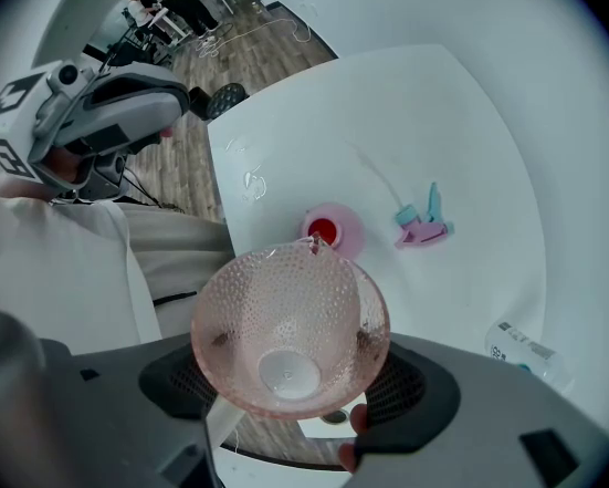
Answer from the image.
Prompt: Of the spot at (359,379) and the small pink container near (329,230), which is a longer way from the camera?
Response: The small pink container near (329,230), it's more distant.

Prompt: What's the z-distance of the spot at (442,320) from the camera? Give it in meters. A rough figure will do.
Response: Around 0.22m.

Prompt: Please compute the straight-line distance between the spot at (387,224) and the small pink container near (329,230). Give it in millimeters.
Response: roughly 168mm

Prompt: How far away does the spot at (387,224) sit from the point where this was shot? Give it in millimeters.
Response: Roughly 243mm from the viewpoint.

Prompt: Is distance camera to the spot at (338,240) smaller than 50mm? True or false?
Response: False

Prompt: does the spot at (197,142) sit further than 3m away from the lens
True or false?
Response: False

